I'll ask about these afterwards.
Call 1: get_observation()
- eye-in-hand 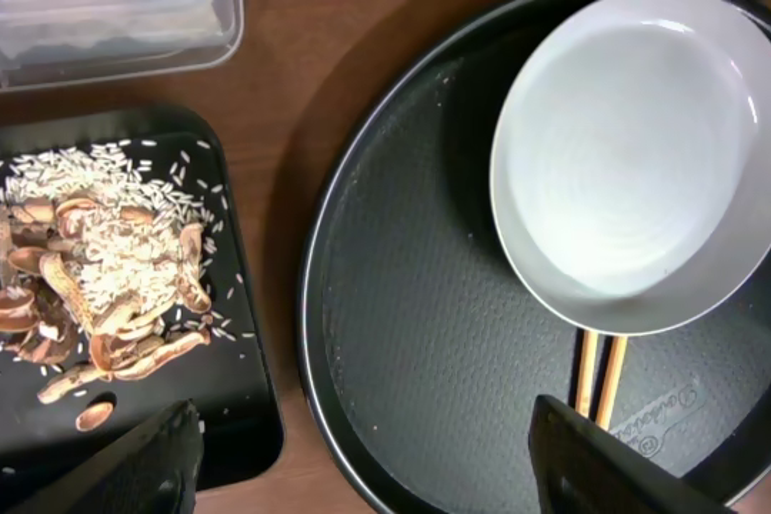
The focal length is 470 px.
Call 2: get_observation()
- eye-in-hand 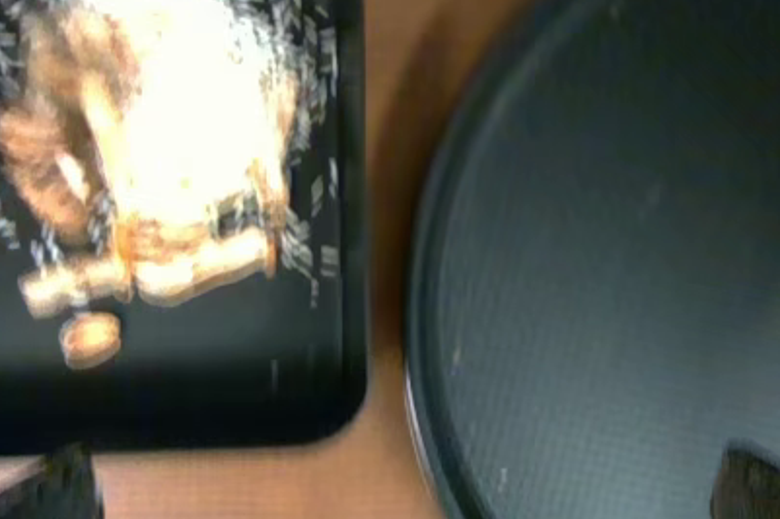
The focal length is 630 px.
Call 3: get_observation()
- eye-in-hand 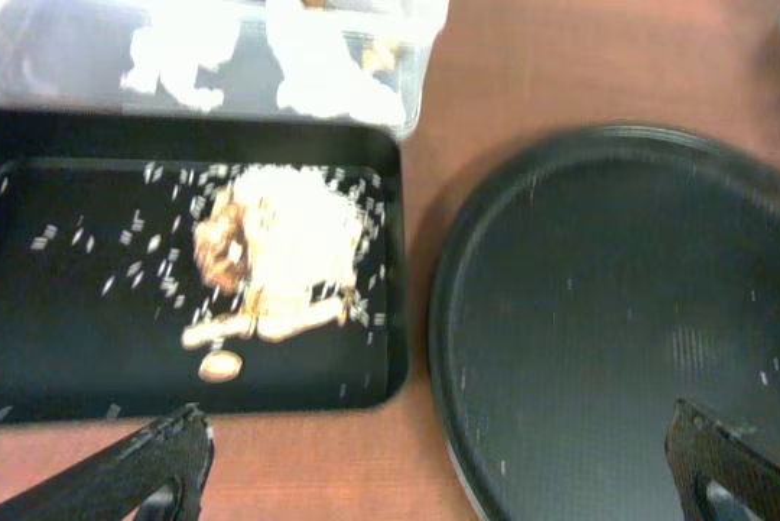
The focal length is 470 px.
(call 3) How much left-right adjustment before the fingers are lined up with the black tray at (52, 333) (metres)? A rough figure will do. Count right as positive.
-0.22

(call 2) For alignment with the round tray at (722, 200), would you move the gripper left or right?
right

